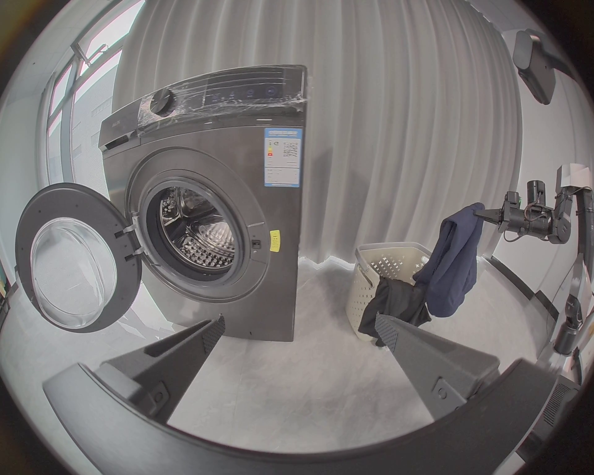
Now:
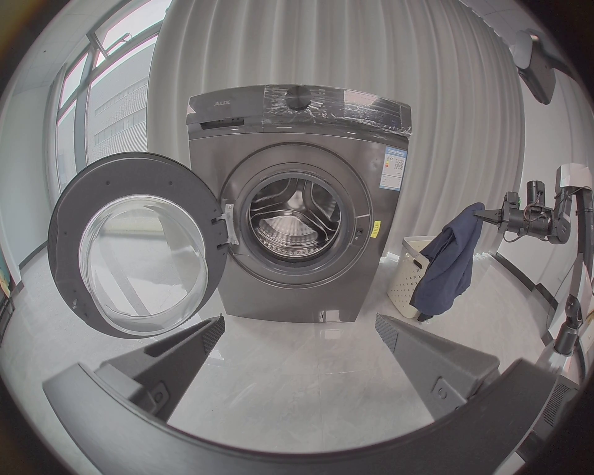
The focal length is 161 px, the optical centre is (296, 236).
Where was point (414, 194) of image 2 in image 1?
[386, 191]
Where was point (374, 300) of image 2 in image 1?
[327, 317]
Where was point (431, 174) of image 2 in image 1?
[405, 168]
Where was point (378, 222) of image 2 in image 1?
[275, 231]
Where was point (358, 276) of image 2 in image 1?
[273, 296]
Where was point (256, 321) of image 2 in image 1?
hidden
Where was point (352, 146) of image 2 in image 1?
[219, 138]
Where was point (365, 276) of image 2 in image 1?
[282, 296]
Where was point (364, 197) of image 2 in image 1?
[249, 200]
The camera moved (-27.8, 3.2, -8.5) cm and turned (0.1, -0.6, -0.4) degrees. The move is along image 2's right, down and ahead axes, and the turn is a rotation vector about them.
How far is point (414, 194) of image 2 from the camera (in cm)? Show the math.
Match in image 1: (386, 191)
Lens distortion: too large to triangulate
Depth by eye ≈ 95.2 cm
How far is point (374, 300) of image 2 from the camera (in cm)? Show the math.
Match in image 1: (327, 317)
Lens distortion: too large to triangulate
Depth by eye ≈ 79.8 cm
